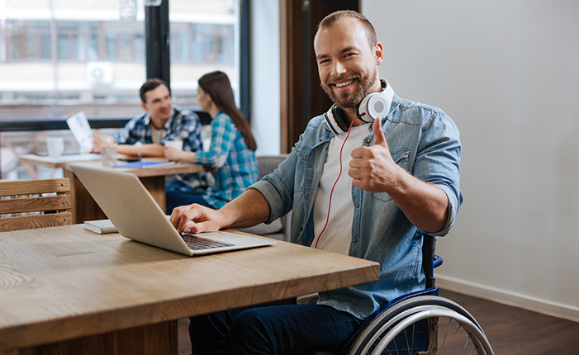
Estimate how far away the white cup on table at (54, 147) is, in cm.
348.4
